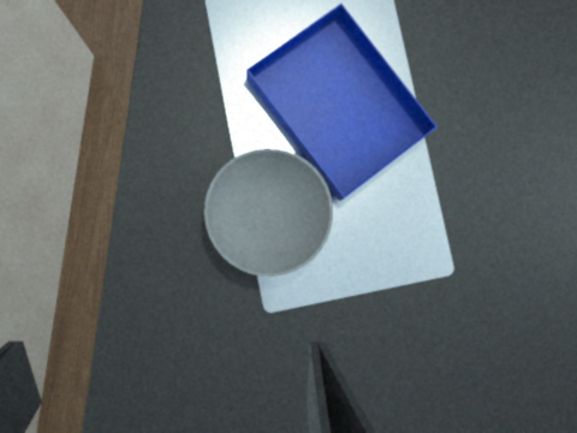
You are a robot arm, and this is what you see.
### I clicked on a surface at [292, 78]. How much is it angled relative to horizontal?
0 deg

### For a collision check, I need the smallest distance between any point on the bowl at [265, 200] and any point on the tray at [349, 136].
10 mm

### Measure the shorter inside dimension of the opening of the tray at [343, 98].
126 mm

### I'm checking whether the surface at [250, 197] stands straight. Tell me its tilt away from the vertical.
90 deg

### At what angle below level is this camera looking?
81 deg

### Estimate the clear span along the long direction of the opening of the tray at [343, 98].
167 mm

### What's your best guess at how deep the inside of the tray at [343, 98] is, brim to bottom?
22 mm

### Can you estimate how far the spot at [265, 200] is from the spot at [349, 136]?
118 mm

